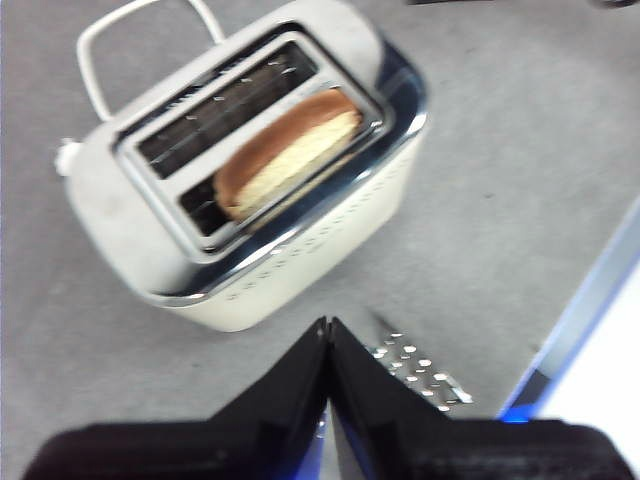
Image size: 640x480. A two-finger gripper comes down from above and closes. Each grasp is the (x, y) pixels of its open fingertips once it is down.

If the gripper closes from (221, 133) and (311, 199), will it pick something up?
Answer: Yes

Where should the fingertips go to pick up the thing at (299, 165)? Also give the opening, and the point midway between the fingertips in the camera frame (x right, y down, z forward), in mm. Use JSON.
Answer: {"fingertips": [[263, 125], [312, 177]], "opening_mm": 53, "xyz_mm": [-27, -61, 308]}

